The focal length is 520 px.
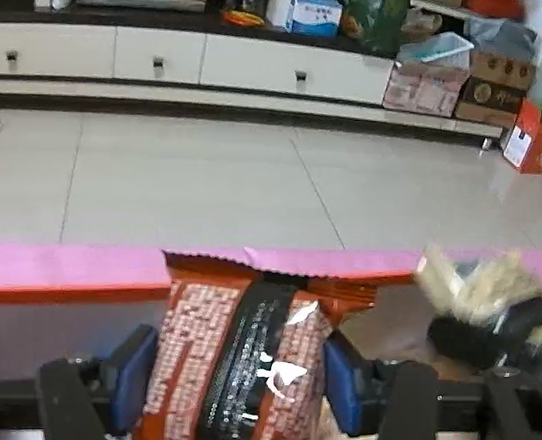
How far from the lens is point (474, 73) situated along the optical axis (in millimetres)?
1539

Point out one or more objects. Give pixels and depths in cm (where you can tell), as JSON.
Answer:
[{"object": "blurred beige packet", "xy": [474, 287]}, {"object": "orange-brown snack packet", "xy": [232, 346], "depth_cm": 13.1}, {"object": "open orange box", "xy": [51, 296], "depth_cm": 20.6}]

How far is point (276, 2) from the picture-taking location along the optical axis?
4.575 feet

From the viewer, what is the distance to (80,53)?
1.28 meters

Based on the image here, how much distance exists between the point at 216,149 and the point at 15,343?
118.4 centimetres

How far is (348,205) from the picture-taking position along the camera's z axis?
4.209 feet

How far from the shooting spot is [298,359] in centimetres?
13.1

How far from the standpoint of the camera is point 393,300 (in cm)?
26.5

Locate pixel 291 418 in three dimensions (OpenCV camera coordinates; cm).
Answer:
(0.5, 5.0, 12.2)

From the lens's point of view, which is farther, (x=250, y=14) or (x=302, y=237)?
(x=250, y=14)

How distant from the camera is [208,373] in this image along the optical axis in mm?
126

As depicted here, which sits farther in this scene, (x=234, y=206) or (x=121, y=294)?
(x=234, y=206)

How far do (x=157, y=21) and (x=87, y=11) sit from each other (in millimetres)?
196

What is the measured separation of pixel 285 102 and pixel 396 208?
1.495ft

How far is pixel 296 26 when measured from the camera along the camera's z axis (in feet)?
4.61

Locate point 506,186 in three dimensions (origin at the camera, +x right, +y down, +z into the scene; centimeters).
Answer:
(77.9, -10.9, 157.7)

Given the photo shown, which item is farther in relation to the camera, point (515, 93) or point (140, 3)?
point (515, 93)

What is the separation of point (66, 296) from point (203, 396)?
11.2 centimetres
